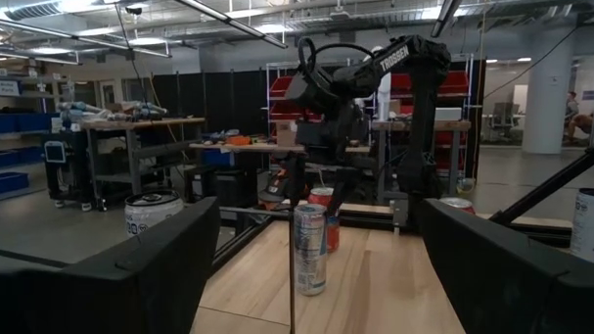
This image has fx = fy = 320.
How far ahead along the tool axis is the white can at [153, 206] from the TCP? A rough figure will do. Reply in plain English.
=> Counting only the direction the gripper points, the white can at [153, 206] is ahead of the jaw tips by 7 inches.
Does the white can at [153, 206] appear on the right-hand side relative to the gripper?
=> No
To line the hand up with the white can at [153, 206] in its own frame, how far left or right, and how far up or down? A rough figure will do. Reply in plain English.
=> Aligning the claw with the white can at [153, 206] in the tool frame takes 6 inches left and 4 inches down.
